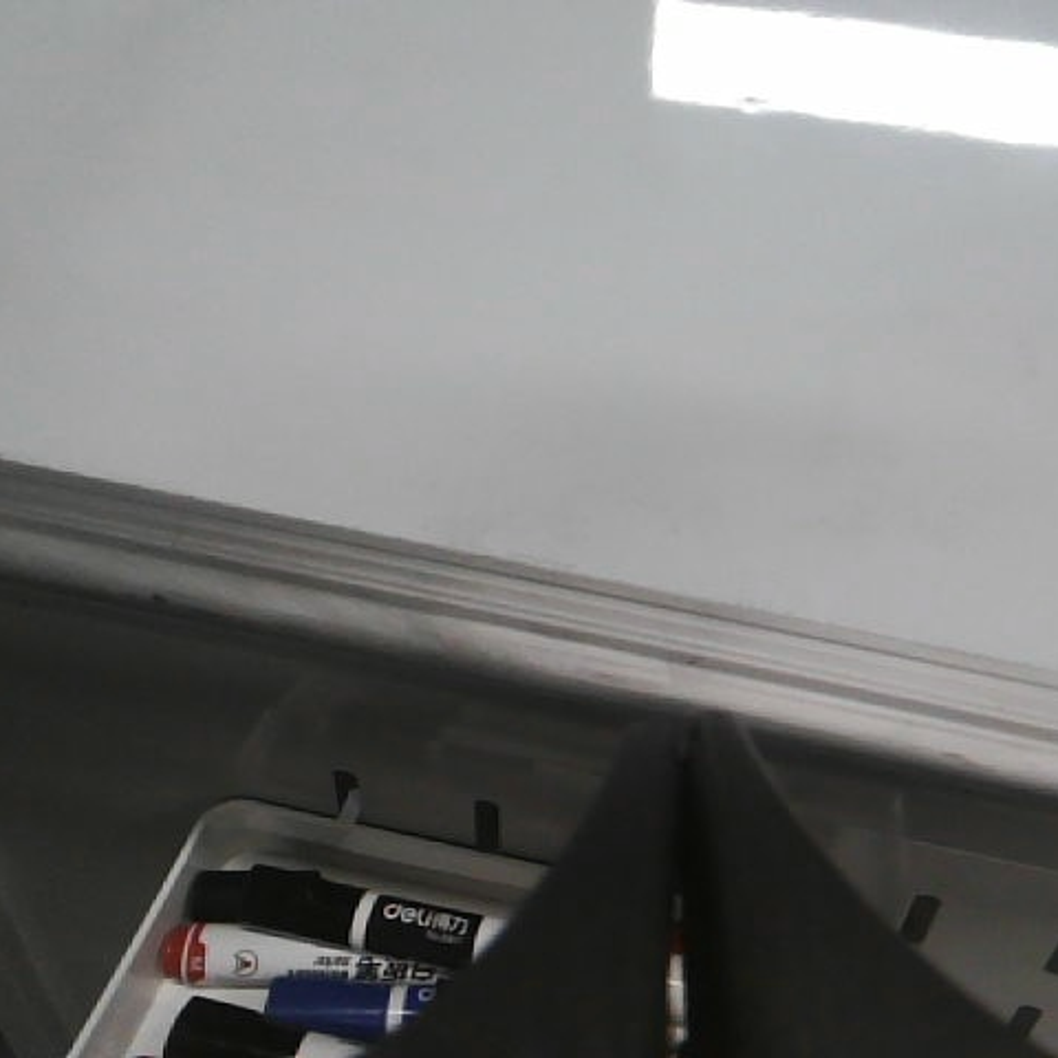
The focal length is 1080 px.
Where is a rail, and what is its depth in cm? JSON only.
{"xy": [706, 629], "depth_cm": 19.0}
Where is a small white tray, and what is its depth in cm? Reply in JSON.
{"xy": [245, 847], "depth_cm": 30.6}
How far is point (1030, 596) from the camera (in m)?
0.193
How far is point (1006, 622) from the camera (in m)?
0.191
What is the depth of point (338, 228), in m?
0.204
